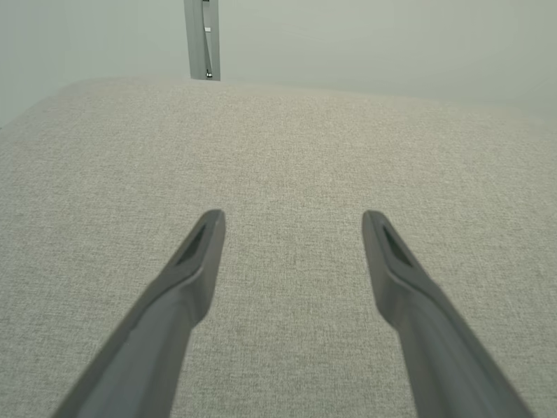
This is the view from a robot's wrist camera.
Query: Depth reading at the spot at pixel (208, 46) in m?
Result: ~0.695 metres
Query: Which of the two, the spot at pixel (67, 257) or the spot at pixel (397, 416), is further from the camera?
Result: the spot at pixel (67, 257)
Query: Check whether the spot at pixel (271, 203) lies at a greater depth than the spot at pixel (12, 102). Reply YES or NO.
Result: NO
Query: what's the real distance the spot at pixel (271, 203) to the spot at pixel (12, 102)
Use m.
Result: ~0.820 metres
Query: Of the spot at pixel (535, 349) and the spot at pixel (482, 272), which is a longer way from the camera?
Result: the spot at pixel (482, 272)
